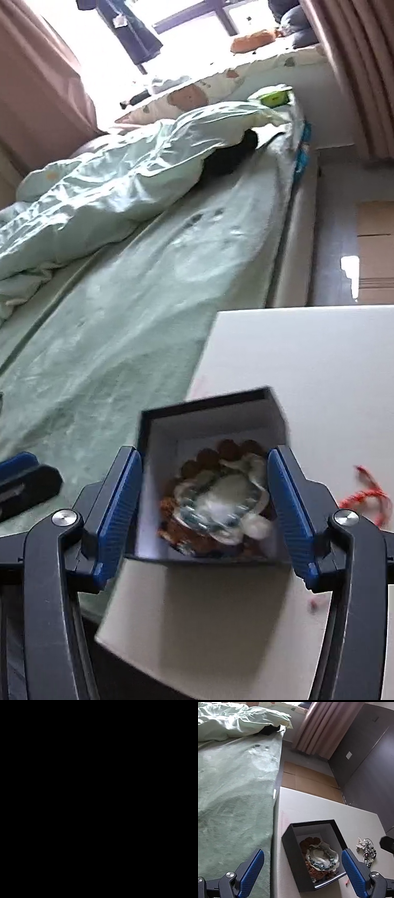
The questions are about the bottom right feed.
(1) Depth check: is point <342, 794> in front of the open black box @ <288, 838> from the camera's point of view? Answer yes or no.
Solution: No.
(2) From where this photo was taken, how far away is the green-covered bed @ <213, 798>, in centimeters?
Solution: 22.7 cm.
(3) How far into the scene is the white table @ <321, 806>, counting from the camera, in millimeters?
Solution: 343 mm.
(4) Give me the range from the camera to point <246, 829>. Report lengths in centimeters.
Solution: 21.8 cm.
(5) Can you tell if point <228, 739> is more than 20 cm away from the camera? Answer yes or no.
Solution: Yes.
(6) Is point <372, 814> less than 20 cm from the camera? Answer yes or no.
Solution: No.
